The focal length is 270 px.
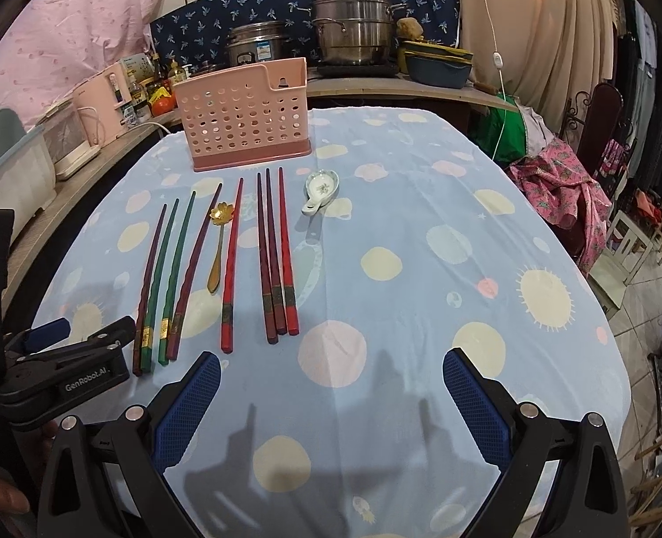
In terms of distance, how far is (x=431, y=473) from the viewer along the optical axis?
0.12 metres

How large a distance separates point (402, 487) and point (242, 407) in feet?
0.36

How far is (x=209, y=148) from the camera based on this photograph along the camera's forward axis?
1.152 feet

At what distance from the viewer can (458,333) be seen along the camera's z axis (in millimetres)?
179

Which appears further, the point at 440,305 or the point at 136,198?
the point at 136,198

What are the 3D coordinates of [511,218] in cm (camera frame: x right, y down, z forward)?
(20.5, -5.9, 26.0)

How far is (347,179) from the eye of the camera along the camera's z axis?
315 mm

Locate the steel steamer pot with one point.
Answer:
[354,28]

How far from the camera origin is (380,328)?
7.33 inches

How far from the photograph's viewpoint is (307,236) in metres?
0.25

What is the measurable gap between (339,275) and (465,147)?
355 millimetres

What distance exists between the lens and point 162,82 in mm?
808

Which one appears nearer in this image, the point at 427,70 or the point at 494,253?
the point at 494,253

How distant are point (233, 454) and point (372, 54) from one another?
1.04 meters

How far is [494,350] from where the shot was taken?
0.546 feet

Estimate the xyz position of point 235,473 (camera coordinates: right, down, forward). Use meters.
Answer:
(-0.057, 0.120, 0.122)

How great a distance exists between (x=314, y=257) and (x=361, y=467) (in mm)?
167

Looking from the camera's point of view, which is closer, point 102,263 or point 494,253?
point 494,253
